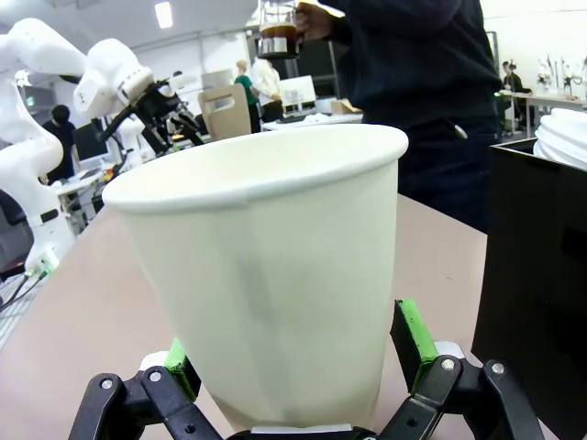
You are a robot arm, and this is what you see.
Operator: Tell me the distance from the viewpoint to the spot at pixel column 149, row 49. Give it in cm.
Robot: 539.6 cm.
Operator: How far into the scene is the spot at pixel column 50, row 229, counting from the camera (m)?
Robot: 0.739 m.
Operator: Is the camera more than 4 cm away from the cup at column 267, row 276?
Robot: Yep.
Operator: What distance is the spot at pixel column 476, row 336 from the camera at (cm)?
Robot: 19.8 cm.
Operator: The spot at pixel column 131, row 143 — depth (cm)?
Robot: 207.6 cm.
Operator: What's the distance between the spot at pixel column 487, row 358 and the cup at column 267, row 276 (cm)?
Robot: 20.2 cm.
